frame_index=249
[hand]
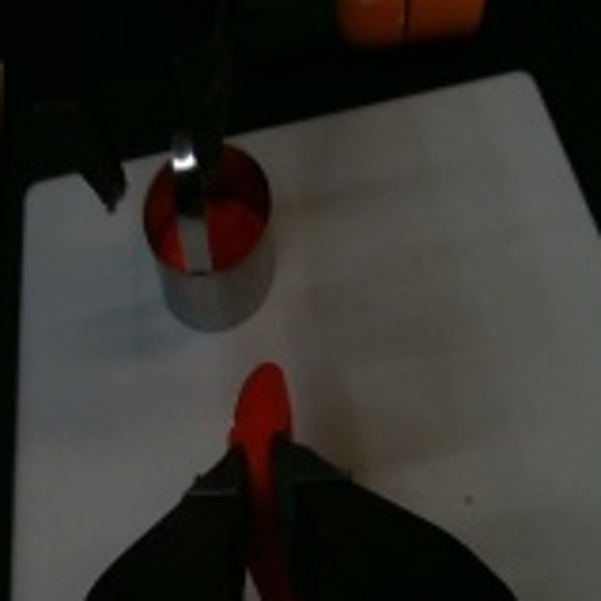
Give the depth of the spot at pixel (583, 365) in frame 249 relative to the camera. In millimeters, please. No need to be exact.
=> Approx. 280mm.
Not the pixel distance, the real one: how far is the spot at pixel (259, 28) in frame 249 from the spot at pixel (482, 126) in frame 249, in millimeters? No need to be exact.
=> Approx. 148mm.
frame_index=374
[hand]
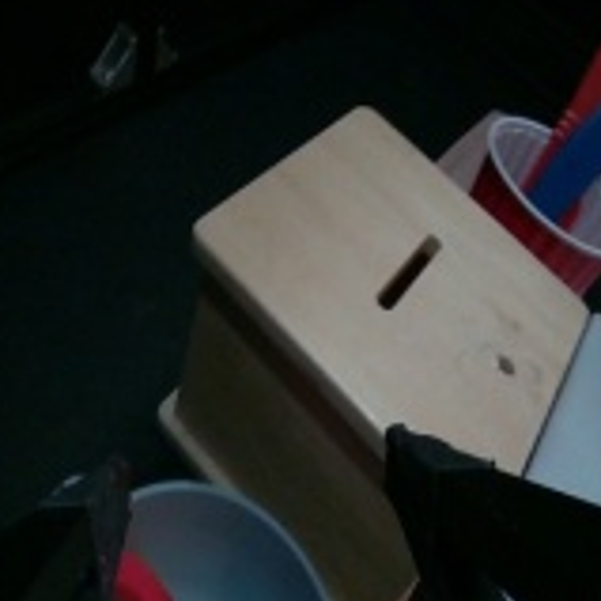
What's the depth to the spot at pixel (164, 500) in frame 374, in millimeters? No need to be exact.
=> Approx. 268mm.
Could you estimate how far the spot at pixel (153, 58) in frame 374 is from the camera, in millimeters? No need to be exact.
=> Approx. 512mm.
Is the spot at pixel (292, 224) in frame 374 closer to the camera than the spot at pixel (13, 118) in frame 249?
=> Yes.
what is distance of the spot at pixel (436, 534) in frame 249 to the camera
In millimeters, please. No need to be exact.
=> Approx. 92mm.
